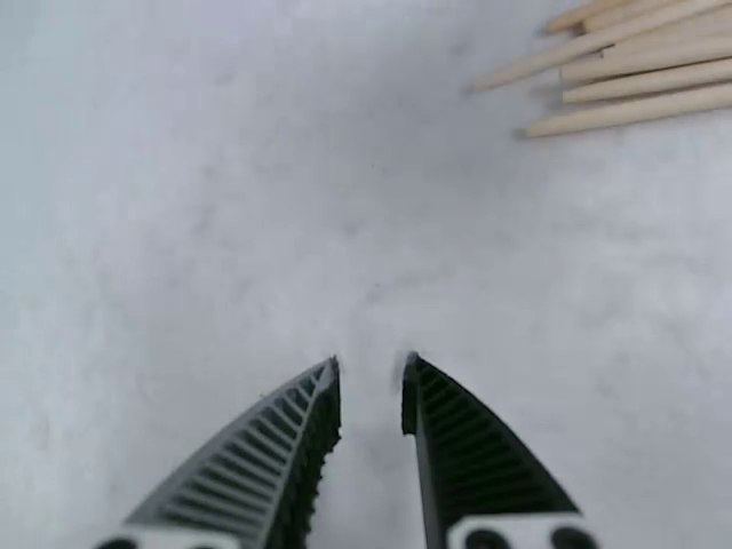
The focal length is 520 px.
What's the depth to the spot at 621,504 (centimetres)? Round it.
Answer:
12 cm
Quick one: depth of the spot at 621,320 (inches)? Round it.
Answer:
5 in
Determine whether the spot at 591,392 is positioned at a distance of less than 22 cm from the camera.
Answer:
yes
